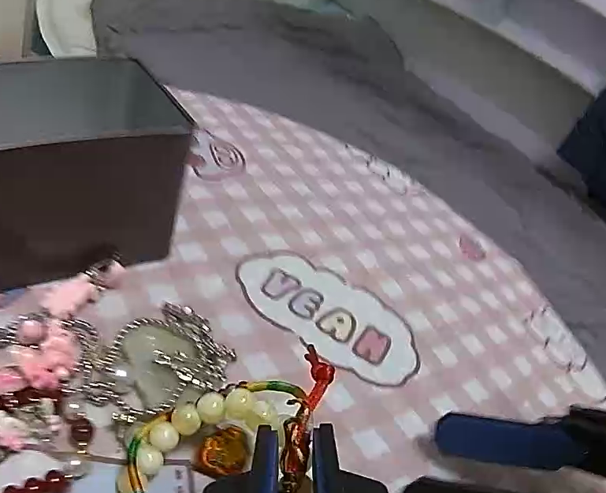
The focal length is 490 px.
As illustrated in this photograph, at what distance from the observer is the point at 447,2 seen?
147.5 centimetres

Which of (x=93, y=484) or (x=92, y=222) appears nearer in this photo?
(x=93, y=484)

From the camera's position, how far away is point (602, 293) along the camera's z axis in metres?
0.812

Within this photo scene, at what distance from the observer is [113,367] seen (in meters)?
0.162

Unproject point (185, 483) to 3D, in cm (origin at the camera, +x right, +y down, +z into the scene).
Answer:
(-3.8, 7.5, 14.1)

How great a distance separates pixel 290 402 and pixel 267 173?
19.4 centimetres

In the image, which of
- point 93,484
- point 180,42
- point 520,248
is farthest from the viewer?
point 180,42

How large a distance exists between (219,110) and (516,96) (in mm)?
1379

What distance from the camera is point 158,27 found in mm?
1105

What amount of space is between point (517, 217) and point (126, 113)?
0.842m

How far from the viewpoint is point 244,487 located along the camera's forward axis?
8.8 cm

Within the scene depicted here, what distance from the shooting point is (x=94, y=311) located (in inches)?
7.22

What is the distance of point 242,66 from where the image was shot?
1077 mm

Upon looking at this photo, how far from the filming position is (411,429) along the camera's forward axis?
0.189m

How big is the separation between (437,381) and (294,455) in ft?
0.388

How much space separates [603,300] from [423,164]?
17.46 inches

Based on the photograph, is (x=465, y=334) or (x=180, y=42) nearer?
(x=465, y=334)

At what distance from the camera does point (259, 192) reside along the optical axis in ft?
0.966

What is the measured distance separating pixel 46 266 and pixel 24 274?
1.1 centimetres

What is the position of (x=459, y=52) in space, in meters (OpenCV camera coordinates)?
(0.542, -0.697, 1.567)

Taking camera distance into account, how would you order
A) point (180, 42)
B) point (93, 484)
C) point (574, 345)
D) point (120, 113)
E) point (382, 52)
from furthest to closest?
point (382, 52)
point (180, 42)
point (574, 345)
point (120, 113)
point (93, 484)

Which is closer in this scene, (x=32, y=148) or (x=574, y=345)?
(x=32, y=148)

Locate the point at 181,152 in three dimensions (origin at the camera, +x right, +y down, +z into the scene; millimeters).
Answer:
(-48, -38, 188)
